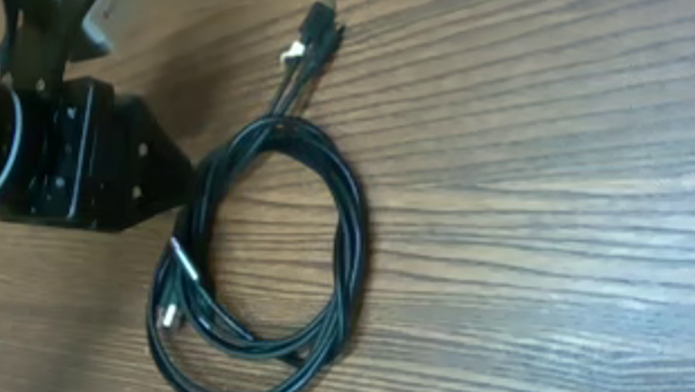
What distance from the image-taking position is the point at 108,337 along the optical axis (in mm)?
446

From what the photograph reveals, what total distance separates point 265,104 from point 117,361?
183mm

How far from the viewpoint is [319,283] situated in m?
0.386

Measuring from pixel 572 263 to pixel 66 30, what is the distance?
252mm

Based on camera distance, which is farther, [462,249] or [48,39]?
[462,249]

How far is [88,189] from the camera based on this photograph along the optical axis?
31.2 centimetres

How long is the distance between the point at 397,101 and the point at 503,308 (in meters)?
0.117

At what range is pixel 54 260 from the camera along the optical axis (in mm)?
481

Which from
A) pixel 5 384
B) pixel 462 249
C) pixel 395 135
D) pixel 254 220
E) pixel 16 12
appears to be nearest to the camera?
pixel 16 12

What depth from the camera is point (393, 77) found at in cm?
38.8

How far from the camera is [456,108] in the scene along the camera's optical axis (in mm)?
369

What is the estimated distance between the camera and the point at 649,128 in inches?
12.90

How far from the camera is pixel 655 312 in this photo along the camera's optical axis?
314 mm

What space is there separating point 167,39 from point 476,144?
0.742 feet

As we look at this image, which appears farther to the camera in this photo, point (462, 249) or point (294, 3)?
point (294, 3)

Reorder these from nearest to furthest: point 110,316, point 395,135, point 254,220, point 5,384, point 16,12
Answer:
point 16,12 < point 395,135 < point 254,220 < point 110,316 < point 5,384

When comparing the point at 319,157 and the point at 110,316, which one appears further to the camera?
the point at 110,316

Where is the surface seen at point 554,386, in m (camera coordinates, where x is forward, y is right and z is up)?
(0.326, 0.087, -0.081)

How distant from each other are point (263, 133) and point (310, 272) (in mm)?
82

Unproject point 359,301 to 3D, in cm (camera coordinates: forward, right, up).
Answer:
(37.4, 0.5, -5.3)

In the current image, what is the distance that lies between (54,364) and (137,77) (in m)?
0.199

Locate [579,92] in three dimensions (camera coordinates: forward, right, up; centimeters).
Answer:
(34.4, 10.4, 4.7)

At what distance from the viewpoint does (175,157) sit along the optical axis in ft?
1.236
